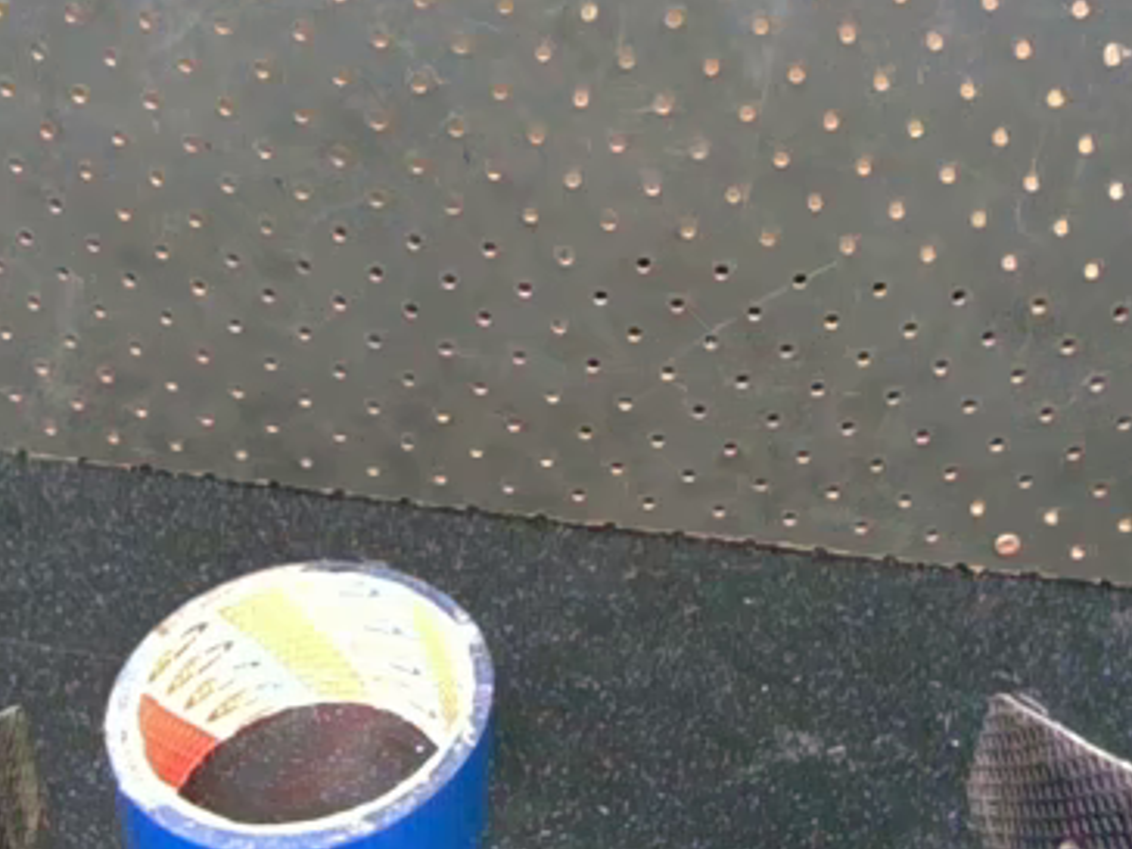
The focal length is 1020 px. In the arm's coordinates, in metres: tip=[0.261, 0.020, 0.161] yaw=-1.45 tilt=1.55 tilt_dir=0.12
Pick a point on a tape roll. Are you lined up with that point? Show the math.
Tape roll: pixel (303, 691)
Where the gripper would land, going straight down: below the picture
Offset right in the picture ≈ -0.054 m
Offset up in the picture ≈ 0.146 m
Picture right, in the arm's axes = (cos(yaw), sin(yaw)) = (cos(-1.45), sin(-1.45)) = (0.121, -0.993)
Picture up, in the arm's axes = (-sin(yaw), cos(yaw)) = (0.993, 0.121)
Move = offset right * picture right + offset up * picture up = -0.054 * (0.121, -0.993) + 0.146 * (0.993, 0.121) = (0.138, 0.071) m
Goal = tip + move = (0.261, 0.020) + (0.138, 0.071) = (0.399, 0.091) m
Length of the move = sqrt(0.138^2 + 0.071^2) = 0.155 m
Lined up (within 0.02 m)? 0.155 >= 0.02, so no
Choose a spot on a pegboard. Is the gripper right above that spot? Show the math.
Pegboard: pixel (862, 203)
Where the gripper would land, going straight down: below the picture
Offset right in the picture ≈ 0.107 m
Offset up in the picture ≈ 0.238 m
Picture right, in the arm's axes = (cos(yaw), sin(yaw)) = (cos(-1.45), sin(-1.45)) = (0.121, -0.993)
Picture up, in the arm's axes = (-sin(yaw), cos(yaw)) = (0.993, 0.121)
Move = offset right * picture right + offset up * picture up = 0.107 * (0.121, -0.993) + 0.238 * (0.993, 0.121) = (0.249, -0.077) m
Goal = tip + move = (0.261, 0.020) + (0.249, -0.077) = (0.510, -0.057) m
Length of the move = sqrt(0.249^2 + (-0.077)^2) = 0.261 m
Lined up (within 0.02 m)? 0.261 >= 0.02, so no
